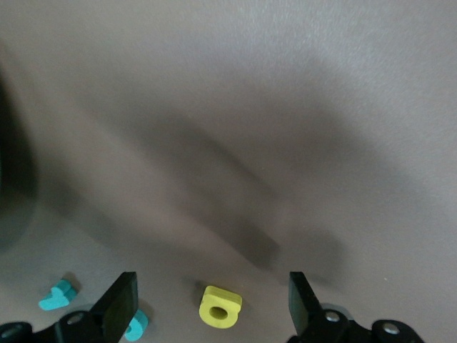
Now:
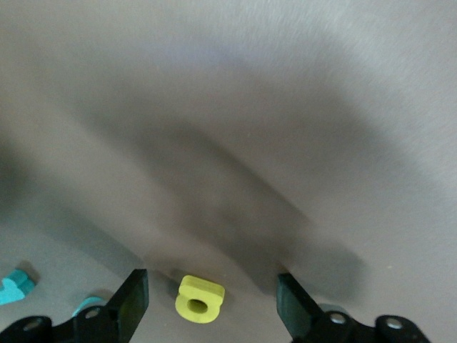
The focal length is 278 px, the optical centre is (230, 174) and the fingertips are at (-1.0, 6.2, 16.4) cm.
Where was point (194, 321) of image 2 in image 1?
[216, 327]
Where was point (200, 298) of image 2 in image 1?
[221, 306]
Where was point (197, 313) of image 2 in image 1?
[218, 319]
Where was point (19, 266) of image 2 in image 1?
[64, 277]
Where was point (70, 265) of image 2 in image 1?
[107, 276]
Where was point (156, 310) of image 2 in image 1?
[180, 317]
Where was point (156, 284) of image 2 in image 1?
[181, 294]
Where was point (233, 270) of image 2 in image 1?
[250, 280]
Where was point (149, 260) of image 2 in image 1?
[176, 271]
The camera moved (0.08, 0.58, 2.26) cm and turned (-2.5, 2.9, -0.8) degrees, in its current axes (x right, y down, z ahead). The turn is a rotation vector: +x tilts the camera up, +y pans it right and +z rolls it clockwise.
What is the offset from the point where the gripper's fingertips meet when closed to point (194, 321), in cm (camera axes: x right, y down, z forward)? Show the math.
Match in image 1: (216, 327)
Lens distortion: small
With the camera's turn undone = (216, 327) rotated by (2.5, -2.9, 0.8) degrees = (200, 312)
Shift in y = 312 - 321 = -9 px, too small to triangulate
Estimated depth ≈ 15.7 cm
Right of the camera = (x - centre x) × depth / focal length = (194 - 230) × 15.7 / 278 = -2.0 cm
Down from the camera = (y - centre y) × depth / focal length = (321 - 174) × 15.7 / 278 = 8.3 cm
From the fingertips = (right, down, depth) - fingertips = (-2.0, 8.3, 15.7) - (-1.0, 6.2, 16.4) = (-1.0, 2.1, -0.7) cm
Between the fingers? no
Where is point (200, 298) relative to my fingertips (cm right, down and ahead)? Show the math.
Match in image 1: (221, 306)
Lens distortion: small
With the camera's turn undone = (221, 306) rotated by (2.5, -2.9, 0.8) degrees = (205, 292)
Shift in y = 292 - 298 = -6 px, too small to triangulate
Estimated depth ≈ 15.0 cm
Right of the camera = (x - centre x) × depth / focal length = (200 - 230) × 15.0 / 278 = -1.6 cm
Down from the camera = (y - centre y) × depth / focal length = (298 - 174) × 15.0 / 278 = 6.7 cm
From the fingertips = (right, down, depth) - fingertips = (-1.6, 6.7, 15.0) - (-1.0, 6.2, 16.4) = (-0.6, 0.5, -1.4) cm
Between the fingers? yes
